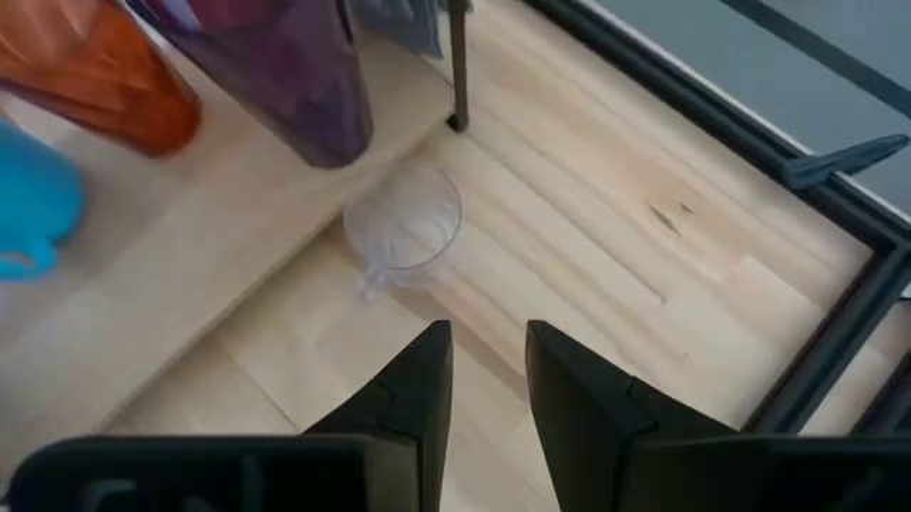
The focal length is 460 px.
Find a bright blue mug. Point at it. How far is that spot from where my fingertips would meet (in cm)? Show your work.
Where the fingertips would meet: pixel (496, 337), depth ≈ 10.9 cm
Bright blue mug: pixel (43, 199), depth ≈ 30.6 cm
Forward = object depth − fingertip depth = 30.6 − 10.9 = 19.7 cm
Right of the fingertips ≈ -28.5 cm
Down from the fingertips ≈ -5.9 cm
Total distance = √(forward² + right² + down²) = √(19.7² + (-28.5)² + (-5.9)²) = 35.1 cm
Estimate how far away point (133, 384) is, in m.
0.309
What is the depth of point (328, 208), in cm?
33.8
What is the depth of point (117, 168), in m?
0.350
